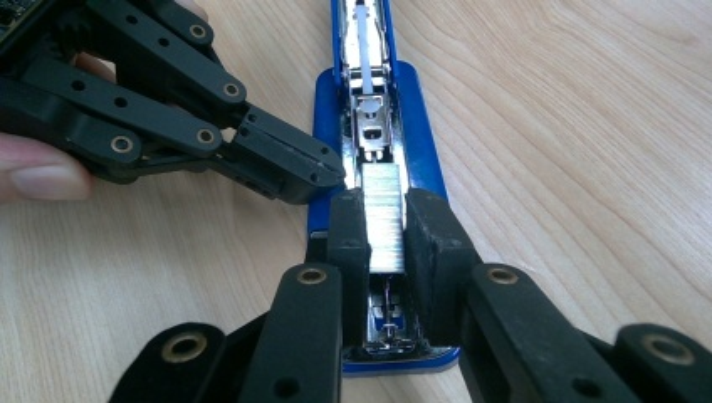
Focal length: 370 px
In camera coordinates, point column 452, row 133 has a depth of 17 cm.
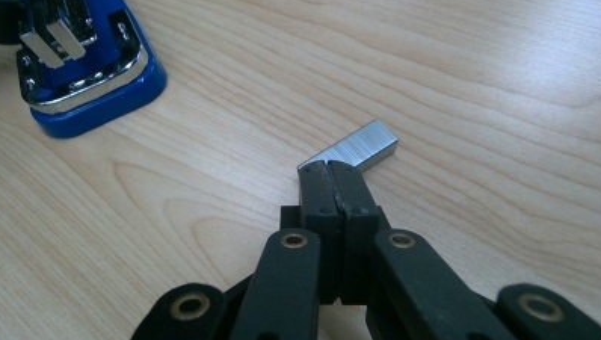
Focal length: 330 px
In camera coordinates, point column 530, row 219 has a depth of 11 cm.
